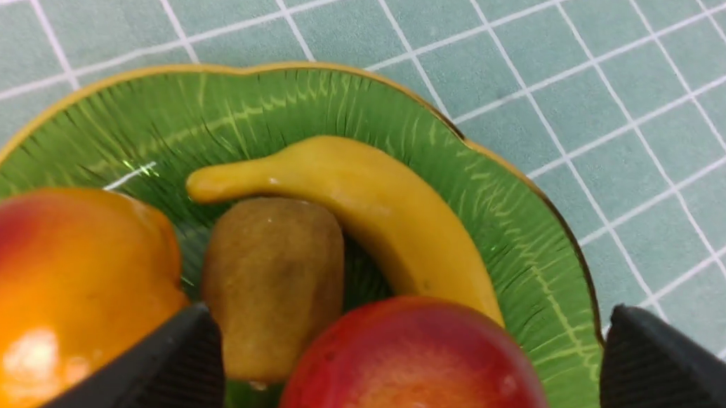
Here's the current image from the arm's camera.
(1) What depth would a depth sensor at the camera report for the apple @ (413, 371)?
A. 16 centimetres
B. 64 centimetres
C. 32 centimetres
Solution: A
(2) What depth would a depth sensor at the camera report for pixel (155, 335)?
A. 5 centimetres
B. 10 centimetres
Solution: B
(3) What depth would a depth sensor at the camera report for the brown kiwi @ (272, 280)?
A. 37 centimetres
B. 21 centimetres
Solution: B
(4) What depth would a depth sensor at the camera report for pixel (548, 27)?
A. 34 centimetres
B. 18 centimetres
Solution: A
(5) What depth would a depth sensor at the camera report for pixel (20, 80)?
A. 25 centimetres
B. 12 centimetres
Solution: A
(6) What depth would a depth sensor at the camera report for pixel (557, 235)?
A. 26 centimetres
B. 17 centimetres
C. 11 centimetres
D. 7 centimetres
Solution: A
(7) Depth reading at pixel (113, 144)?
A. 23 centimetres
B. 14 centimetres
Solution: A
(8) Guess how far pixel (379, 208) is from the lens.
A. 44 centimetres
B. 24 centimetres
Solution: B
